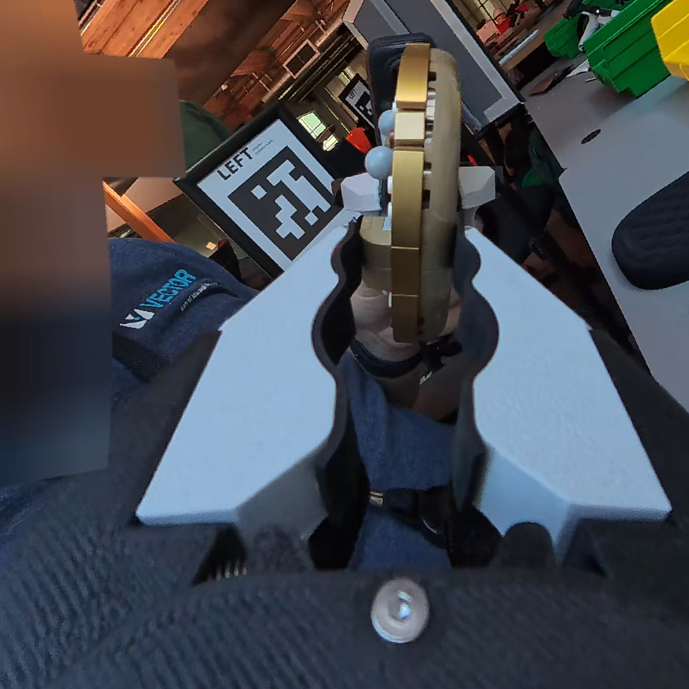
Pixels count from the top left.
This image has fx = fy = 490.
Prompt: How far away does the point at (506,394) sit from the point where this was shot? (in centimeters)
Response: 7.9 centimeters, roughly.

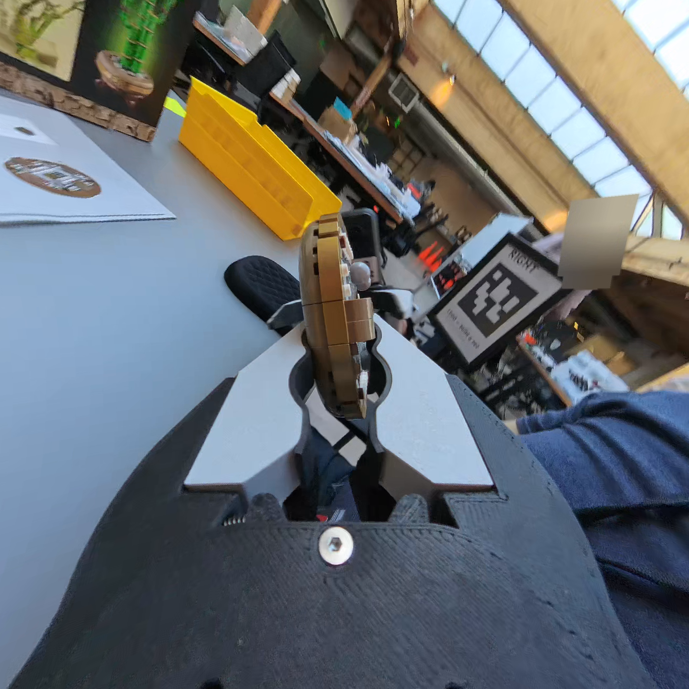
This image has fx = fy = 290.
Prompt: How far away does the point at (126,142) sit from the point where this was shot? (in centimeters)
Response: 41.4 centimeters, roughly.

